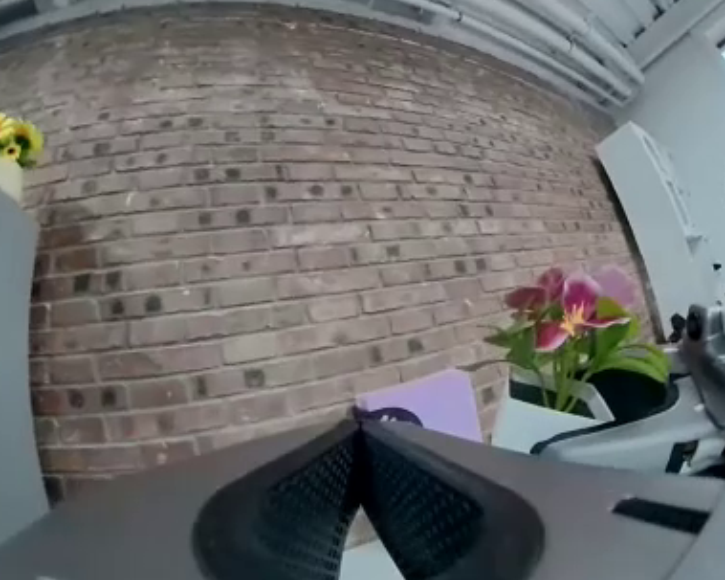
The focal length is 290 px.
Prompt: What's the camera depth reading for the point at column 532, row 110? Use a full sentence.
Response: The picture puts the point at column 532, row 110 at a depth of 128.1cm.

Prompt: The point at column 576, row 89 and the point at column 532, row 110: distance? Use a full sentence.
Response: The point at column 576, row 89 and the point at column 532, row 110 are 112.6cm apart.

Prompt: Using depth, how far is the point at column 326, row 439 from the point at column 475, row 188? Use a full sentence.
Response: In the real scene, the point at column 326, row 439 and the point at column 475, row 188 are separated by 98.2cm, point to point.

Prompt: Hey, which is nearer the camera, the point at column 326, row 439 or the point at column 576, row 89? Use a full sentence.
Response: When the point at column 326, row 439 and the point at column 576, row 89 are compared by distance to the camera, the closer is the point at column 326, row 439.

Prompt: What depth does the camera see the point at column 553, row 157 at? Use a full sentence.
Response: The point at column 553, row 157 appears at a camera distance of 118.8cm.

Prompt: Looking at this photo, would you say the point at column 475, row 188 is nearer to the camera than the point at column 584, row 240?
Response: yes

Prompt: Estimate, in the real 3D scene, the distance from the point at column 553, row 157 to the point at column 584, row 240. Use a full sentence.
Response: As the crow flies, the point at column 553, row 157 to the point at column 584, row 240 is 44.9cm.

Prompt: From the camera's point of view, is the point at column 400, row 228 more than 30cm away?
Response: yes

